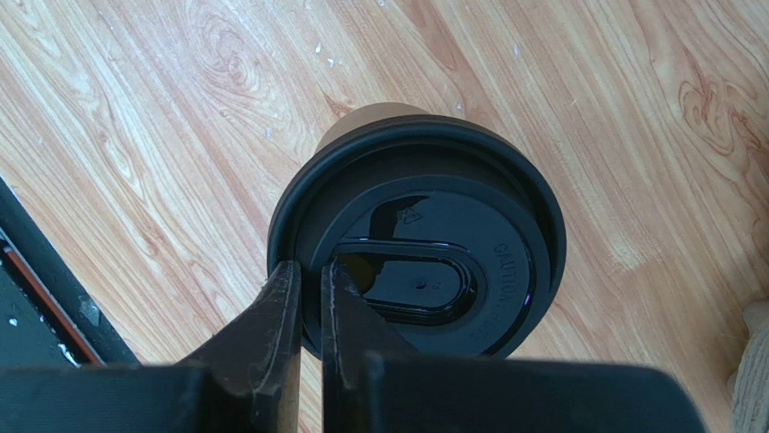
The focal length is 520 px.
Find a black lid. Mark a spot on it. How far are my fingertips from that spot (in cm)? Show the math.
Where the fingertips would meet: at (306, 271), depth: about 14.9 cm
Black lid: at (420, 200), depth: about 13.6 cm
Ahead = object depth - fingertip depth = 13.6 - 14.9 = -1.3 cm
Right of the fingertips: about 3.0 cm
Down from the fingertips: about -2.0 cm
Straight-line distance = sqrt(ahead^2 + right^2 + down^2) = sqrt((-1.3)^2 + 3.0^2 + (-2.0)^2) = 3.8 cm
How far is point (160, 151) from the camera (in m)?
0.310
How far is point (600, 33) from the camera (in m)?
0.265
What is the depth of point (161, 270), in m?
0.330
